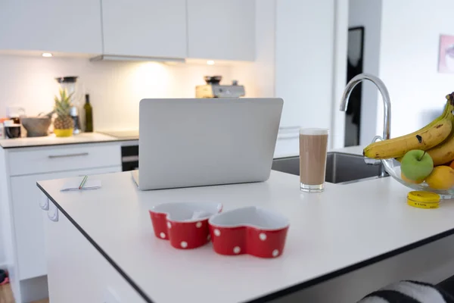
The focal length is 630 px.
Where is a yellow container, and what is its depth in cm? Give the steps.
Pixel: (423, 199)
Edge pixels: (407, 198), (439, 201)
Size in pixels = sqrt((439 - 407)^2 + (201 - 198)^2) = 32 px
True size ≈ 7.2 cm
Distance from the camera = focal length * true size / size in pixels = 630 * 7.2 / 32 = 141.8 cm
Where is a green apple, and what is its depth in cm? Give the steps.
Pixel: (416, 164)
Edge pixels: (400, 168), (433, 161)
Size in pixels = sqrt((433 - 400)^2 + (168 - 161)^2) = 34 px
True size ≈ 7.6 cm
Distance from the camera = focal length * true size / size in pixels = 630 * 7.6 / 34 = 140.8 cm
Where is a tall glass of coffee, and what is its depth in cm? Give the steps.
Pixel: (312, 159)
Edge pixels: (311, 192), (313, 128)
Size in pixels = sqrt((313 - 311)^2 + (192 - 128)^2) = 64 px
True size ≈ 15.4 cm
Distance from the camera = focal length * true size / size in pixels = 630 * 15.4 / 64 = 151.6 cm
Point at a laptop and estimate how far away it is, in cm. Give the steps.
Pixel: (205, 142)
Edge pixels: (138, 151), (278, 129)
Size in pixels = sqrt((278 - 138)^2 + (151 - 129)^2) = 142 px
True size ≈ 34.8 cm
Distance from the camera = focal length * true size / size in pixels = 630 * 34.8 / 142 = 154.4 cm
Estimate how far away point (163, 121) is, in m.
1.491
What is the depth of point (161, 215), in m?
1.206
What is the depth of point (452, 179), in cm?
142.7
